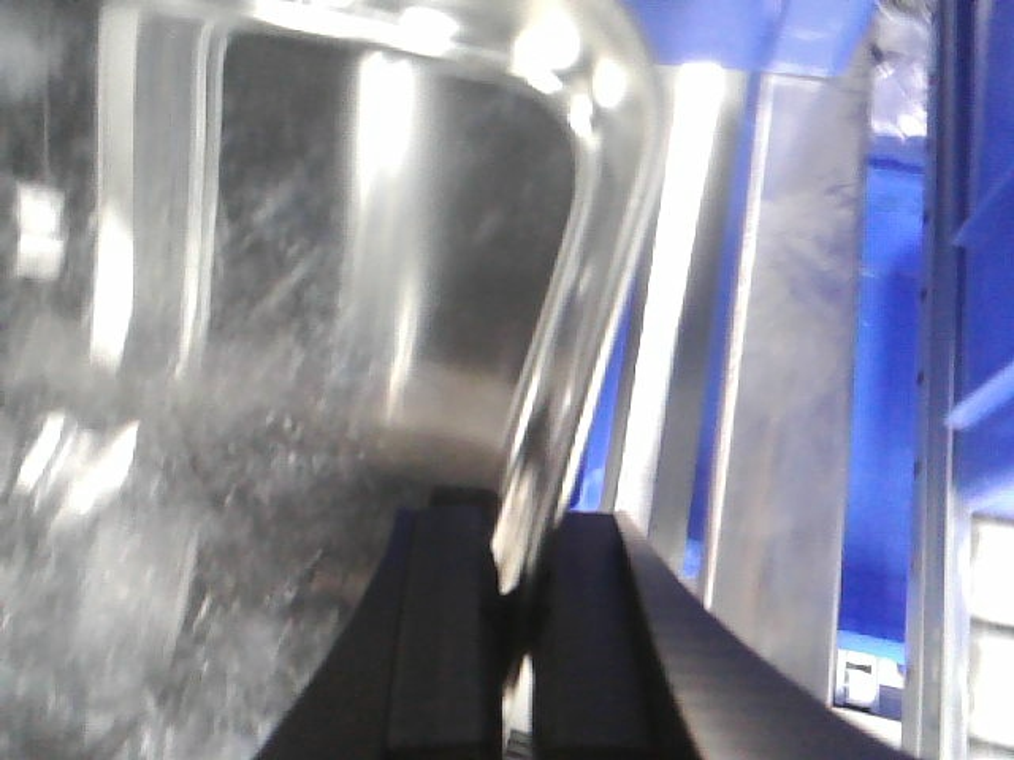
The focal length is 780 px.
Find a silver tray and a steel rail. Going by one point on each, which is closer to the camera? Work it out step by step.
Silver tray: at (303, 317), depth ≈ 20.2 cm
Steel rail: at (777, 350), depth ≈ 25.6 cm
Compare the depths: 20.2 < 25.6
Closer to the camera: silver tray
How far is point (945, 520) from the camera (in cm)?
28.9
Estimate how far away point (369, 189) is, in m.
0.20
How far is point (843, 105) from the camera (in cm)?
28.3
